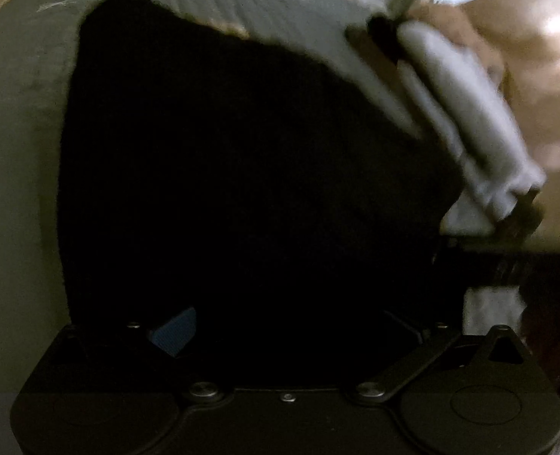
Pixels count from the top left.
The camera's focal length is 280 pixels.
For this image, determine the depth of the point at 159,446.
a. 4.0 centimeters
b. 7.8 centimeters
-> a.
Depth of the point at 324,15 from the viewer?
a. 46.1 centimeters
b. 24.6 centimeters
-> a.
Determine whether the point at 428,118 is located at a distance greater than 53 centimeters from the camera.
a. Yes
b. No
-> b.
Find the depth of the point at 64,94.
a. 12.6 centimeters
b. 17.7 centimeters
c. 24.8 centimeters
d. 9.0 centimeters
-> b.
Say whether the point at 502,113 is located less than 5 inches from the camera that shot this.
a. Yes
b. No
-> b.
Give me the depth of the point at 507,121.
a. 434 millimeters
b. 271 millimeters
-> b.
